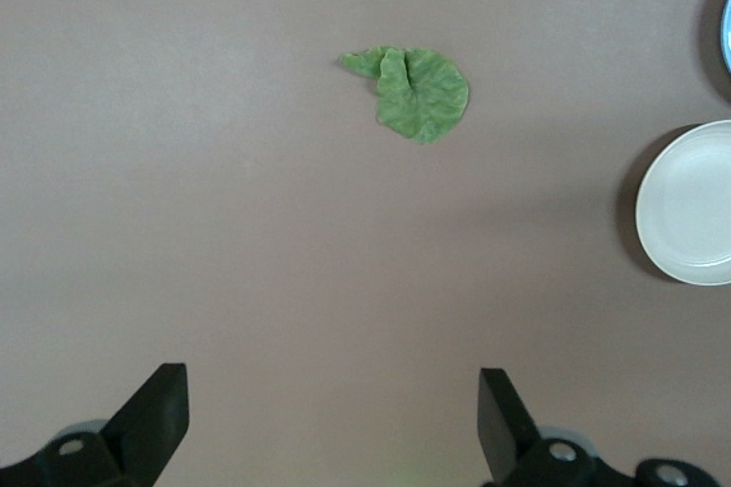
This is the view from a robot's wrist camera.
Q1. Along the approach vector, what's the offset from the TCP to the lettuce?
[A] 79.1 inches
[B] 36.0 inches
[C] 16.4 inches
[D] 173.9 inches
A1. C

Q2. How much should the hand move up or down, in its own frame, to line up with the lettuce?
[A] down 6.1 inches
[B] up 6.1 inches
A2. B

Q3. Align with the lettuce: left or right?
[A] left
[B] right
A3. B

